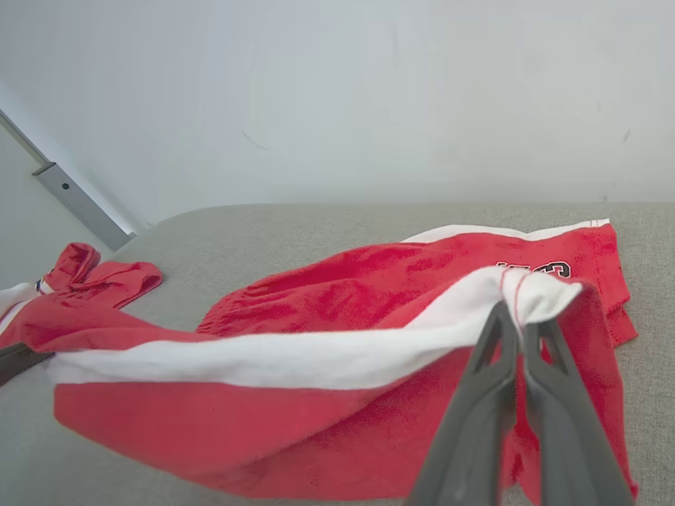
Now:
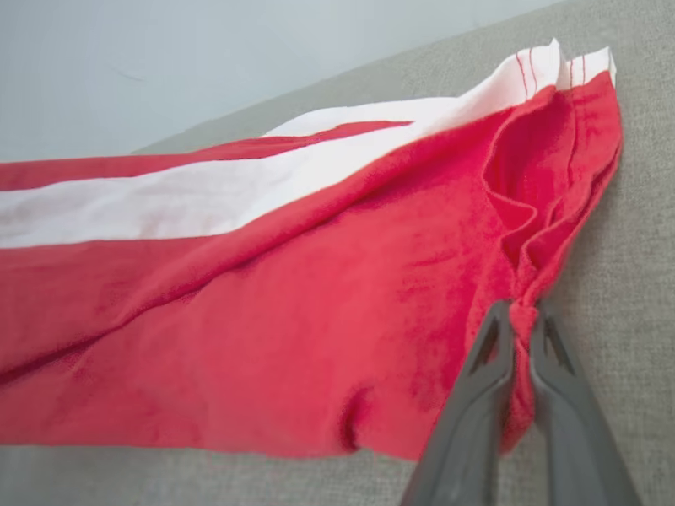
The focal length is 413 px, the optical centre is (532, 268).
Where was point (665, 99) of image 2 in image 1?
[658, 310]
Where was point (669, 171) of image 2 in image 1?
[654, 358]
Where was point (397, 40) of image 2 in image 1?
[467, 179]
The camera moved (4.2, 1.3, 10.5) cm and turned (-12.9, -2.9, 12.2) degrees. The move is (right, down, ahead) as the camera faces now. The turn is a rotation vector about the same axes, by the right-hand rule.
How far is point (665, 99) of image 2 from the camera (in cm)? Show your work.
Match in image 1: (658, 310)
Lens distortion: small
With the camera's turn undone = (658, 310) rotated by (12.9, 2.9, -12.2) degrees = (679, 186)
Shift in y = 186 − 99 = 87 px
Pixels from centre = 186 − 268 = -82 px
Depth = (focal length × move down − pixels from centre × move ahead) ÷ shift = (413 × 1.3 − (-82) × 10.5) ÷ 87 = (536.9 − (-861)) ÷ 87 = 1397.9 ÷ 87 = 16.1 cm
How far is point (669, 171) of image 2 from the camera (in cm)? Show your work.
Match in image 1: (654, 358)
Lens distortion: small
With the camera's turn undone = (654, 358) rotated by (12.9, 2.9, -12.2) degrees = (681, 235)
Shift in y = 235 − 171 = 64 px
Pixels from centre = 235 − 268 = -33 px
Depth = (focal length × move down − pixels from centre × move ahead) ÷ shift = (413 × 1.3 − (-33) × 10.5) ÷ 64 = (536.9 − (-346.5)) ÷ 64 = 883.4 ÷ 64 = 13.8 cm
